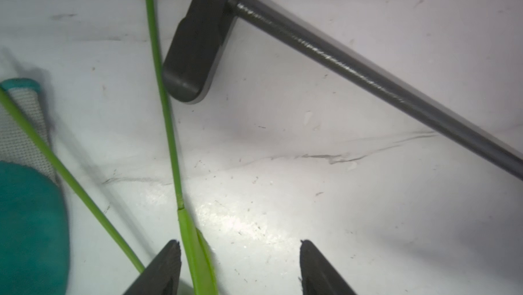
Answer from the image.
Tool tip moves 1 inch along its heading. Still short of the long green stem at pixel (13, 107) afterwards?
yes

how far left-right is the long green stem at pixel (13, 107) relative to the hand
From here, 5.5 inches left.

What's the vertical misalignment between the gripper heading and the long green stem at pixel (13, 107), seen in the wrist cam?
That's 2.0 inches up, gripper frame.

